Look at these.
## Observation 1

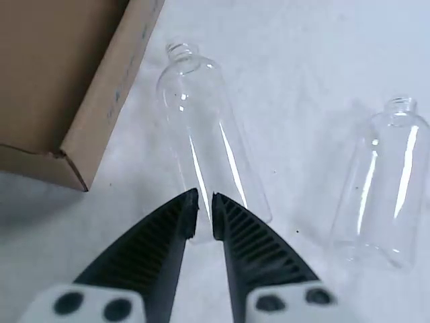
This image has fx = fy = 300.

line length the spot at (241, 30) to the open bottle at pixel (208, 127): 3 inches.
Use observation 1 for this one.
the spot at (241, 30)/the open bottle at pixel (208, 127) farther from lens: The spot at (241, 30).
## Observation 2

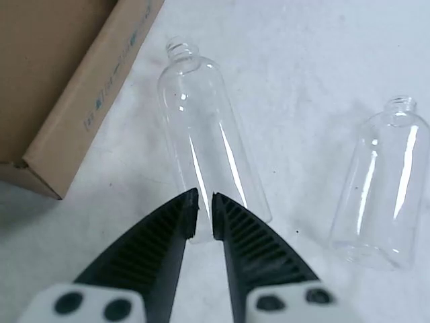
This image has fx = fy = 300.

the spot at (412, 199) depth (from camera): 8 inches.
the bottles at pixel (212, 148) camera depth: 8 inches.
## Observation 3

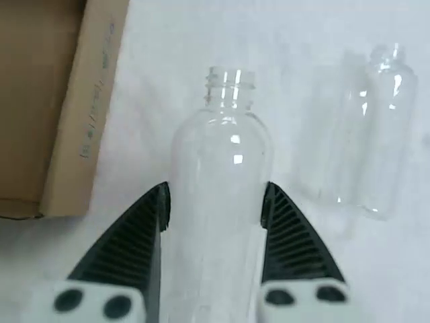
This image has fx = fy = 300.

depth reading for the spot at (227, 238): 5 inches.
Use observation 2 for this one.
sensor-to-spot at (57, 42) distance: 7 inches.
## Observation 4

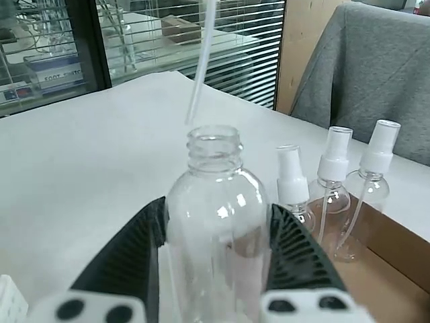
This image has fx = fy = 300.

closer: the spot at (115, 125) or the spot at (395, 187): The spot at (395, 187).
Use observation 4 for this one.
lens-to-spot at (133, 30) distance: 33 inches.
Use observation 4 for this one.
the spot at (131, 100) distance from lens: 27 inches.
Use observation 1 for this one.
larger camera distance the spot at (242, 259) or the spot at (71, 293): The spot at (242, 259).
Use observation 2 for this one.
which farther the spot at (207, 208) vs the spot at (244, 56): The spot at (244, 56).
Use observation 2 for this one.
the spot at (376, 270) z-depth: 8 inches.
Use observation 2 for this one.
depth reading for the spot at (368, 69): 10 inches.
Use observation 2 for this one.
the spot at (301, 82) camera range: 9 inches.
